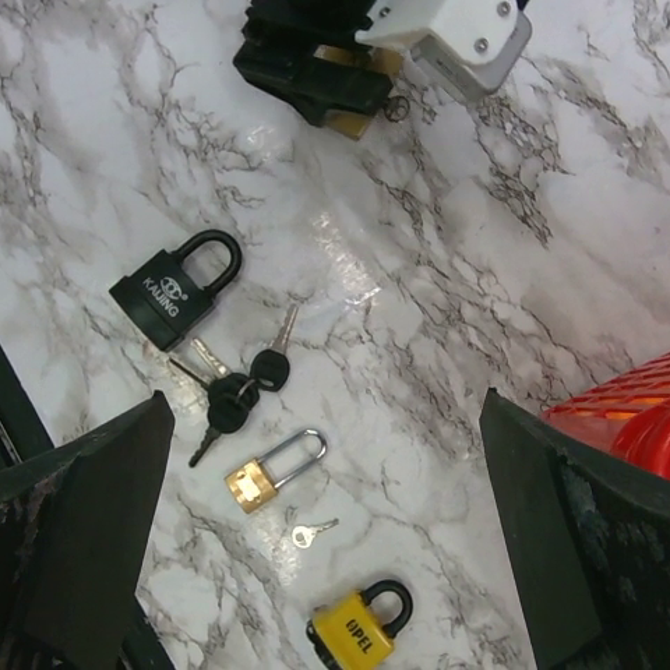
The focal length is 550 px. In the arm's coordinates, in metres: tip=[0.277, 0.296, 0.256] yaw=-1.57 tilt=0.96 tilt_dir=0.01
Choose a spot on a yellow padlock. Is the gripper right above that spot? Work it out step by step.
Yellow padlock: at (358, 635)
Spot straight below the gripper: (339, 396)
Error right in the image ~ 0.012 m
Error up in the image ~ -0.154 m
Image right, in the arm's axes = (cos(yaw), sin(yaw)) = (cos(-1.57), sin(-1.57)) = (0.001, -1.000)
Image up, in the arm's axes = (-sin(yaw), cos(yaw)) = (1.000, 0.001)
Move = error right * image right + error up * image up = 0.012 * (0.001, -1.000) + (-0.154) * (1.000, 0.001) = (-0.154, -0.012) m
New position = tip + move = (0.277, 0.296) + (-0.154, -0.012) = (0.123, 0.284) m
Length of the move = sqrt((-0.154)**2 + (-0.012)**2) = 0.154 m
Lined up (within 0.02 m)? 0.154 >= 0.02, so no
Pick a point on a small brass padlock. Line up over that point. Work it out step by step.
Small brass padlock: at (267, 475)
Spot straight below the gripper: (339, 396)
Error right in the image ~ -0.050 m
Error up in the image ~ -0.053 m
Image right, in the arm's axes = (cos(yaw), sin(yaw)) = (cos(-1.57), sin(-1.57)) = (0.001, -1.000)
Image up, in the arm's axes = (-sin(yaw), cos(yaw)) = (1.000, 0.001)
Move = error right * image right + error up * image up = -0.050 * (0.001, -1.000) + (-0.053) * (1.000, 0.001) = (-0.053, 0.050) m
New position = tip + move = (0.277, 0.296) + (-0.053, 0.050) = (0.224, 0.346) m
Length of the move = sqrt((-0.053)**2 + 0.050**2) = 0.073 m
Lined up to begin with (within 0.02 m)? 0.073 >= 0.02, so no
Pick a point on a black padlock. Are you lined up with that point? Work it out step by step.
Black padlock: at (176, 293)
Spot straight below the gripper: (339, 396)
Error right in the image ~ -0.108 m
Error up in the image ~ 0.070 m
Image right, in the arm's axes = (cos(yaw), sin(yaw)) = (cos(-1.57), sin(-1.57)) = (0.001, -1.000)
Image up, in the arm's axes = (-sin(yaw), cos(yaw)) = (1.000, 0.001)
Move = error right * image right + error up * image up = -0.108 * (0.001, -1.000) + 0.070 * (1.000, 0.001) = (0.070, 0.108) m
New position = tip + move = (0.277, 0.296) + (0.070, 0.108) = (0.347, 0.404) m
Length of the move = sqrt(0.070**2 + 0.108**2) = 0.129 m
Lined up (within 0.02 m)? 0.129 >= 0.02, so no
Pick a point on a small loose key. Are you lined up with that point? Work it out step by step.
Small loose key: at (309, 531)
Spot straight below the gripper: (339, 396)
Error right in the image ~ -0.022 m
Error up in the image ~ -0.093 m
Image right, in the arm's axes = (cos(yaw), sin(yaw)) = (cos(-1.57), sin(-1.57)) = (0.001, -1.000)
Image up, in the arm's axes = (-sin(yaw), cos(yaw)) = (1.000, 0.001)
Move = error right * image right + error up * image up = -0.022 * (0.001, -1.000) + (-0.093) * (1.000, 0.001) = (-0.093, 0.022) m
New position = tip + move = (0.277, 0.296) + (-0.093, 0.022) = (0.184, 0.318) m
Length of the move = sqrt((-0.093)**2 + 0.022**2) = 0.096 m
Lined up (within 0.02 m)? 0.096 >= 0.02, so no
